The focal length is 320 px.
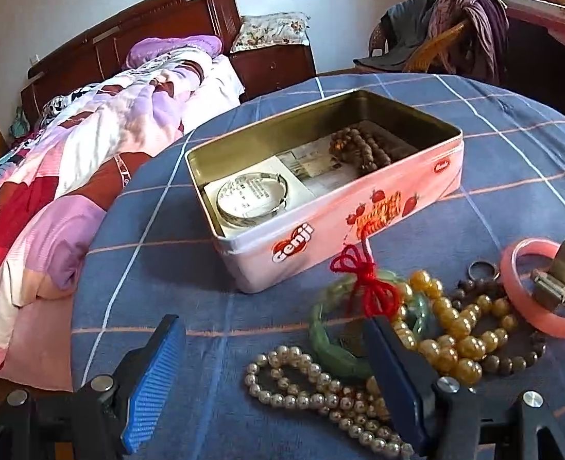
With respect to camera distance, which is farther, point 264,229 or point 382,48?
point 382,48

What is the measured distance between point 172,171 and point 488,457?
368mm

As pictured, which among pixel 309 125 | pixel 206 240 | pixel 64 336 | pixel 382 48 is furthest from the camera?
pixel 382 48

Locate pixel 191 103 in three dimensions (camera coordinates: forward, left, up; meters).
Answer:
(1.116, 0.347, 0.486)

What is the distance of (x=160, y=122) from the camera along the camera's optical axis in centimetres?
76.9

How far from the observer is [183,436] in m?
0.12

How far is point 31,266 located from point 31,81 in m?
2.80

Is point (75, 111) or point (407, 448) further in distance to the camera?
point (75, 111)

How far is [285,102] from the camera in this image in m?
0.41

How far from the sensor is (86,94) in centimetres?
128.5

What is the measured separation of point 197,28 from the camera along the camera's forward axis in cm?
179.5

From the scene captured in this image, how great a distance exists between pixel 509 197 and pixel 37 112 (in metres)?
3.11

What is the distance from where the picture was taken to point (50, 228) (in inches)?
17.16

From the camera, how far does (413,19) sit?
111.9 cm

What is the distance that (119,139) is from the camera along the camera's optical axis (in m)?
0.70

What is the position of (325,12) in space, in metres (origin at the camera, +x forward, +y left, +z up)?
(1.935, -0.327, 1.608)

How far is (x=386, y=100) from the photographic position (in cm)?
27.7

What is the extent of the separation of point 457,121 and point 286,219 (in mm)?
261

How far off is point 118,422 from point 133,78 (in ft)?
6.09

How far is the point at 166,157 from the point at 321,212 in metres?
0.26

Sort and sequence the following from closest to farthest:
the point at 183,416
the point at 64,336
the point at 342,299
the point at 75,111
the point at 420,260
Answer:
the point at 183,416 < the point at 342,299 < the point at 420,260 < the point at 64,336 < the point at 75,111

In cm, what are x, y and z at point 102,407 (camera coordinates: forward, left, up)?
(6.1, 4.5, -4.4)

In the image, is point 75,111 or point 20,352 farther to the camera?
point 75,111
